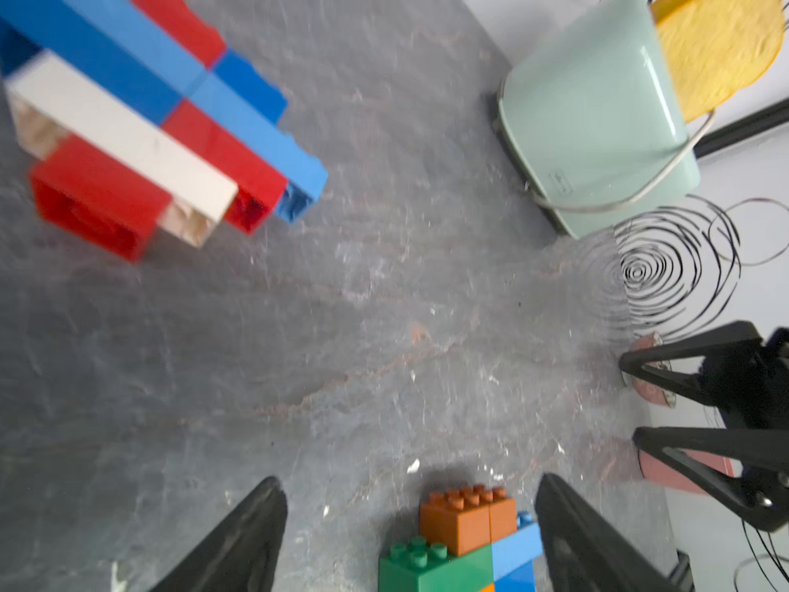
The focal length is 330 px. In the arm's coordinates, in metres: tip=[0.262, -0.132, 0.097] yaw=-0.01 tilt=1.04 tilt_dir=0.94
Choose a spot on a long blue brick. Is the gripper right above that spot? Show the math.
Long blue brick: at (46, 21)
Where the gripper would land: (273, 458)
Offset right in the picture ≈ -0.105 m
Offset up in the picture ≈ 0.134 m
Picture right, in the arm's axes = (cos(yaw), sin(yaw)) = (cos(-0.01), sin(-0.01)) = (1.000, -0.010)
Picture up, in the arm's axes = (-sin(yaw), cos(yaw)) = (0.010, 1.000)
Move = offset right × picture right + offset up × picture up = -0.105 × (1.000, -0.010) + 0.134 × (0.010, 1.000) = (-0.104, 0.135) m
Target = tip + move = (0.262, -0.132) + (-0.104, 0.135) = (0.158, 0.003) m
Distance to move = √((-0.104)² + 0.135²) = 0.170 m
Lined up (within 0.02 m)? 0.170 ≥ 0.02, so no
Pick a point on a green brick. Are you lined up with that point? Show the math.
Green brick: at (417, 568)
Where the gripper would land: (273, 458)
Offset right in the picture ≈ 0.070 m
Offset up in the picture ≈ -0.052 m
Picture right, in the arm's axes = (cos(yaw), sin(yaw)) = (cos(-0.01), sin(-0.01)) = (1.000, -0.010)
Picture up, in the arm's axes = (-sin(yaw), cos(yaw)) = (0.010, 1.000)
Move = offset right × picture right + offset up × picture up = 0.070 × (1.000, -0.010) + (-0.052) × (0.010, 1.000) = (0.069, -0.053) m
Target = tip + move = (0.262, -0.132) + (0.069, -0.053) = (0.331, -0.185) m
Distance to move = √(0.069² + (-0.053)²) = 0.087 m
Lined up (within 0.02 m)? 0.087 ≥ 0.02, so no
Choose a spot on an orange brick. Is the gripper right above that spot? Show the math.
Orange brick: at (453, 514)
Where the gripper would land: (273, 458)
Offset right in the picture ≈ 0.096 m
Offset up in the picture ≈ -0.033 m
Picture right, in the arm's axes = (cos(yaw), sin(yaw)) = (cos(-0.01), sin(-0.01)) = (1.000, -0.010)
Picture up, in the arm's axes = (-sin(yaw), cos(yaw)) = (0.010, 1.000)
Move = offset right × picture right + offset up × picture up = 0.096 × (1.000, -0.010) + (-0.033) × (0.010, 1.000) = (0.096, -0.034) m
Target = tip + move = (0.262, -0.132) + (0.096, -0.034) = (0.358, -0.166) m
Distance to move = √(0.096² + (-0.034)²) = 0.102 m
Lined up (within 0.02 m)? 0.102 ≥ 0.02, so no
